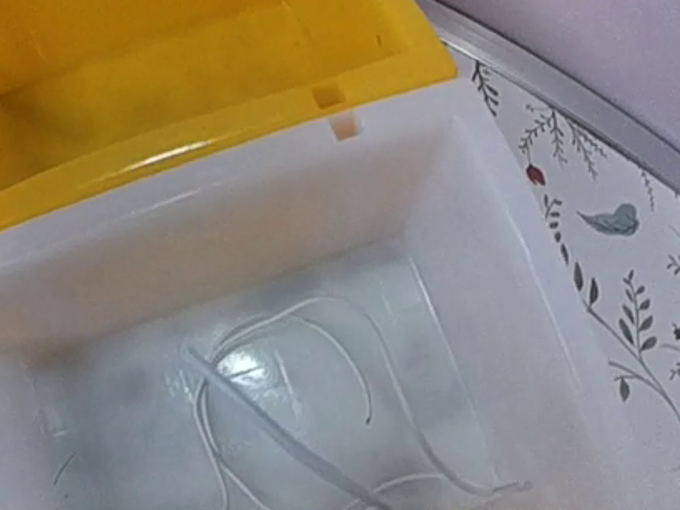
Along the camera's viewing axis, the white bin located at [517, 316] is 131 millimeters out.
The camera is separated from the point at [293, 495] by 171 millimeters.
Subtracting the depth of the point at [391, 62] from that of the point at [576, 105] gives 99 millimeters.
Looking at the point at [62, 158] and the point at [64, 485], the one further back is the point at [62, 158].
The distance from the white bin located at [517, 316] to the point at [293, 495] is 94 millimeters.
Between the point at [448, 394] and the point at [517, 213], the one that comes first in depth is the point at [517, 213].
The point at [517, 213] lies at a distance from the point at [62, 158] of about 172 millimeters.
distance from the point at [391, 62] to the point at [448, 394] is roughly 108 millimeters
